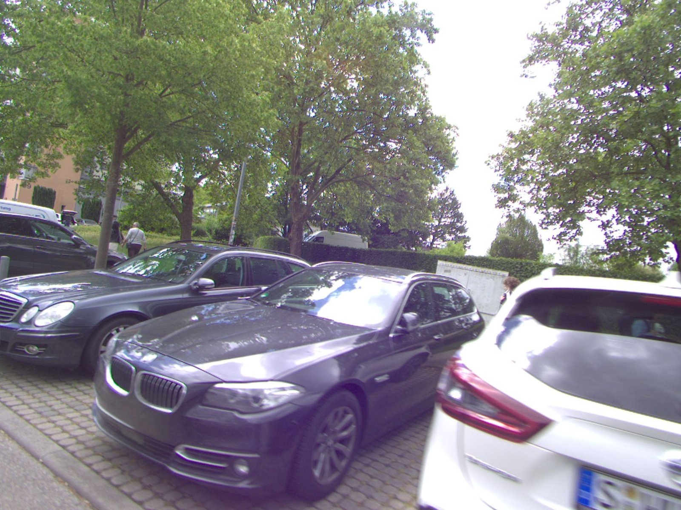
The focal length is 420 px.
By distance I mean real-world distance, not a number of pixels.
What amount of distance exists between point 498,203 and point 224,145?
487 inches

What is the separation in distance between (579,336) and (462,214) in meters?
49.8

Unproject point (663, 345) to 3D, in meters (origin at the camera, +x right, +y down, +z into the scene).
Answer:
(1.16, 0.31, 1.43)

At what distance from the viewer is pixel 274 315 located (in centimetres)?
353

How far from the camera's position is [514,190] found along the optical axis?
16.1 m

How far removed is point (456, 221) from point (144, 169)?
47.5 metres

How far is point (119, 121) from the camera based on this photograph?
7.60 meters

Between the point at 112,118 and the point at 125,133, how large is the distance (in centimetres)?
74

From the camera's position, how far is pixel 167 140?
7.14 meters

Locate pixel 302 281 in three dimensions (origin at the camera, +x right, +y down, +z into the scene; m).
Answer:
(-0.40, 0.27, 4.56)

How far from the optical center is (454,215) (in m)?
49.6

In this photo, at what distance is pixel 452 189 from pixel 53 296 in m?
49.8

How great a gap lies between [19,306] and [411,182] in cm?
1364

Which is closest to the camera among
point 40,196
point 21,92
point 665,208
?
point 21,92

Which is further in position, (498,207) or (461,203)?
(461,203)

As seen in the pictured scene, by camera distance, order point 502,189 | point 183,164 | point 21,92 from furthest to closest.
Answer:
1. point 502,189
2. point 183,164
3. point 21,92

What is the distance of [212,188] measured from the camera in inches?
1376

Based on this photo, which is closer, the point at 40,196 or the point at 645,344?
the point at 645,344

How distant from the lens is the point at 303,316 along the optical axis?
3.56 m

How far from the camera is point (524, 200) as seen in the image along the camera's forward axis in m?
14.6

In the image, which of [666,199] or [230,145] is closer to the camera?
[230,145]

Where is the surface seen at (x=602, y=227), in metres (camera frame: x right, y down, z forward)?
(8.86, -0.89, 13.70)

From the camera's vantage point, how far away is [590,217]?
14283mm
